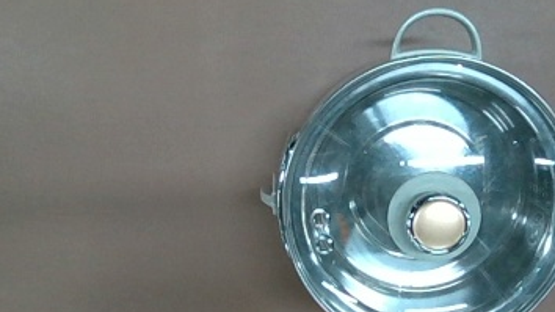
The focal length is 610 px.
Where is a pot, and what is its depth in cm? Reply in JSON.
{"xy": [431, 217], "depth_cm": 43.8}
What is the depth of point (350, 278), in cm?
52.9
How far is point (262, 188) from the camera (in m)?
0.620
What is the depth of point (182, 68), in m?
0.595
